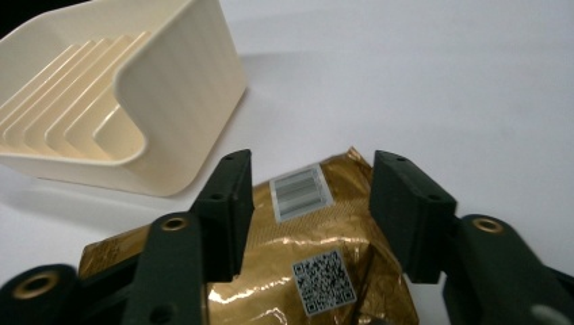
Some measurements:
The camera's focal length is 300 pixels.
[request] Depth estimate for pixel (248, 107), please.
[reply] Close to 24.6 centimeters.
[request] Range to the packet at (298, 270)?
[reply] Somewhere near 12.3 centimeters.
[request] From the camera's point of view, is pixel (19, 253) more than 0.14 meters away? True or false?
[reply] True
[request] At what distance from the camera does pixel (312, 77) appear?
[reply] I'd say 24.6 centimeters.
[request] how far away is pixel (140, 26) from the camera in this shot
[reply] Roughly 25.6 centimeters from the viewpoint.
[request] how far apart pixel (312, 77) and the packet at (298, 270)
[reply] 16.9 centimeters or so.
